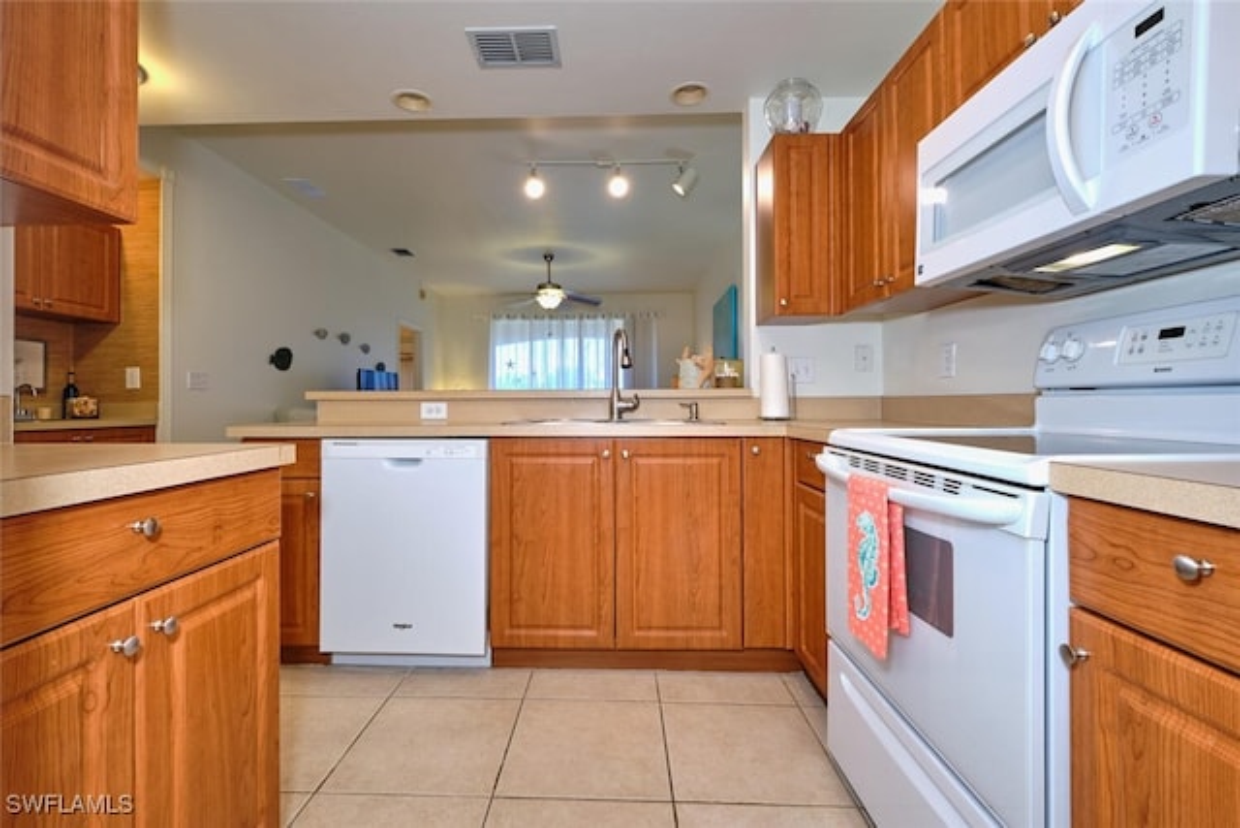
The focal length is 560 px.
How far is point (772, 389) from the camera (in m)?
2.268
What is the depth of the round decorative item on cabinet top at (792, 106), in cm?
225.0
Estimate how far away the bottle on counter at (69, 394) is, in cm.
312.7
